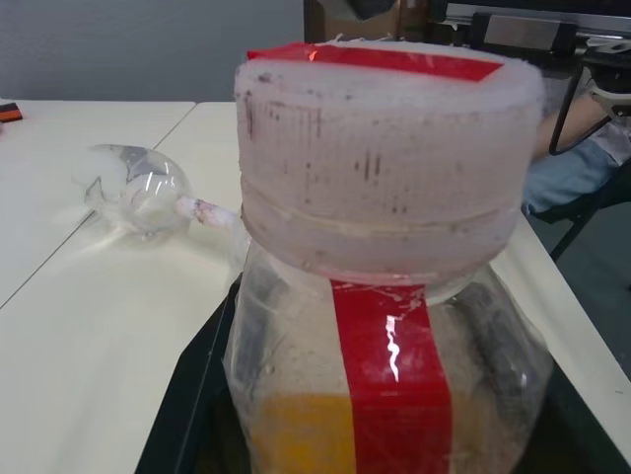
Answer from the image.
Operator: What depth would a depth sensor at the camera report for the spot at (34, 319) in inches? Just the number.
Robot: 10.2
Operator: The spot at (69, 390) is how far from the camera in inches? Just the number.
Robot: 8.5
Operator: how far away is the spot at (2, 372) from the camera in this shot
Use inches. Just the number.
Robot: 8.9
Operator: What's the z-distance of the spot at (84, 431) from the camera in inches? Just the number.
Robot: 7.8
Operator: Which is the closer of the two, the spot at (116, 276) or the spot at (370, 159)?
Robot: spot at (370, 159)
Operator: How far away does the spot at (137, 248) sit from the point where this was shot in inches? Just the number.
Robot: 12.5
